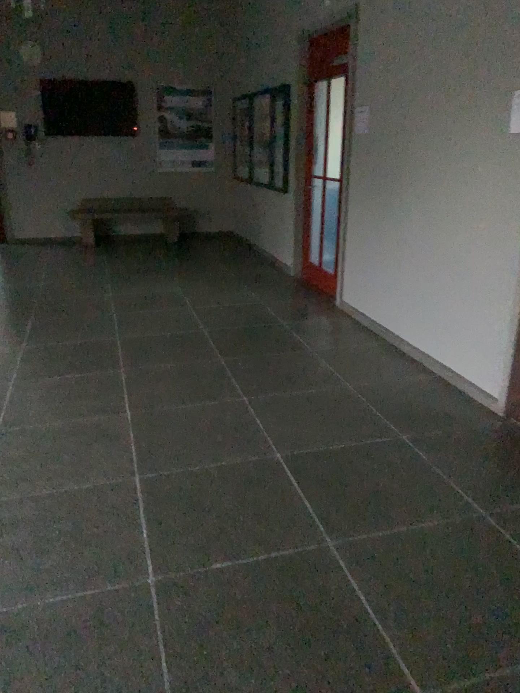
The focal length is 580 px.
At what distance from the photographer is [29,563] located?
2.13 metres

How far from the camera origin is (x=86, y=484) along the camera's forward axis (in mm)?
2602

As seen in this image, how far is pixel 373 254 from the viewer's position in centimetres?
465

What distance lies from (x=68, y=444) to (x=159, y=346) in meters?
1.43

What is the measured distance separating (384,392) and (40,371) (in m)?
2.26

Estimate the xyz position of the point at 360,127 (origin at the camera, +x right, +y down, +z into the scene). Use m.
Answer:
(0.84, -1.75, 4.76)

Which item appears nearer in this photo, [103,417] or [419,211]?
[103,417]

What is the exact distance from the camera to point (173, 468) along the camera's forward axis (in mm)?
2725

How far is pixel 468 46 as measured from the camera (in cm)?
328

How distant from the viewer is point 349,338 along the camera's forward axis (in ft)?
14.5

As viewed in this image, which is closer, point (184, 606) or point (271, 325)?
point (184, 606)

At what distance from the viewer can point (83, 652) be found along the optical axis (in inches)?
68.9

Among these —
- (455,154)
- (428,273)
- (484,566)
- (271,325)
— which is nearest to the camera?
(484,566)

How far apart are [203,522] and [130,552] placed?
315mm

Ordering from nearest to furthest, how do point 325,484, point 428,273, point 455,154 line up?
point 325,484, point 455,154, point 428,273

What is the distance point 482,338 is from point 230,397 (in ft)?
5.02

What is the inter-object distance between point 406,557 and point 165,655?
36.7 inches

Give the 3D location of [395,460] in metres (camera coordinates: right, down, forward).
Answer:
(0.66, 0.59, 2.78)

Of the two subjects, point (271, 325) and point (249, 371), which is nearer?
point (249, 371)

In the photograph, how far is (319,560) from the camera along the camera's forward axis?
2.13 meters

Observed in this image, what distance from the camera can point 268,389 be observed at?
11.7 ft

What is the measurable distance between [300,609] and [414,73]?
11.3 ft

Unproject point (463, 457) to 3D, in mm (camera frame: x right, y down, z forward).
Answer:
(993, 577, 2797)
